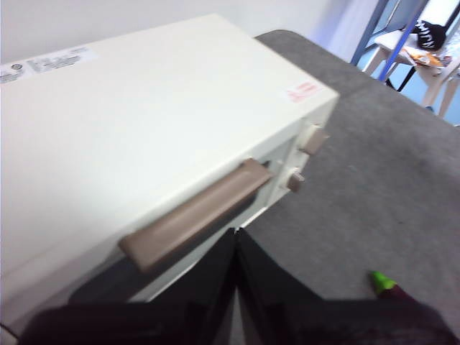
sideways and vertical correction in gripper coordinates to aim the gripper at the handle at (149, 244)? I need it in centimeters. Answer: left by 5.9 and down by 5.1
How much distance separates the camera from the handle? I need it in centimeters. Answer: 21.9
